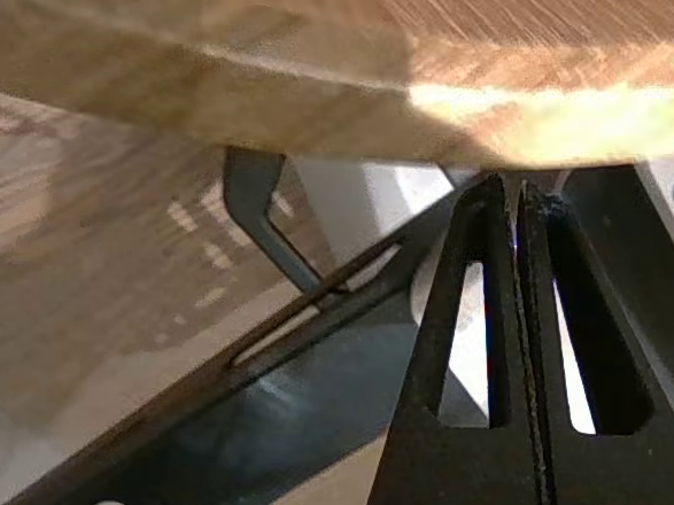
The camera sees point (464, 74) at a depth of 4 inches.
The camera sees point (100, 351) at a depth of 37 inches.
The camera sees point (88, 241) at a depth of 34 inches.
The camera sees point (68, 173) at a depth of 32 inches.
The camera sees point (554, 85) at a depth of 4 inches.
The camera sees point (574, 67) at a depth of 4 inches.
